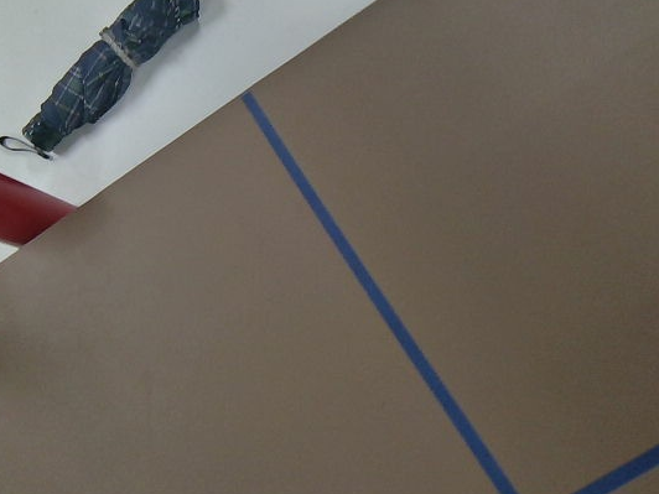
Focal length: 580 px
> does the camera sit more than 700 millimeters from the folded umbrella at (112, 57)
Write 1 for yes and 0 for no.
0
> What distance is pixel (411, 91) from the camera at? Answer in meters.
Around 0.46 meters.
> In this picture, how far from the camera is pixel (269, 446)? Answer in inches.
17 inches from the camera.
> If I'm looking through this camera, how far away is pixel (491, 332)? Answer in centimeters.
Depth: 40 centimeters.
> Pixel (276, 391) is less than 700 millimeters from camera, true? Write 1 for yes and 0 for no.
1
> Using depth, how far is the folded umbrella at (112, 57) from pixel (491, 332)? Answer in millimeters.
Best guess: 429 millimeters.
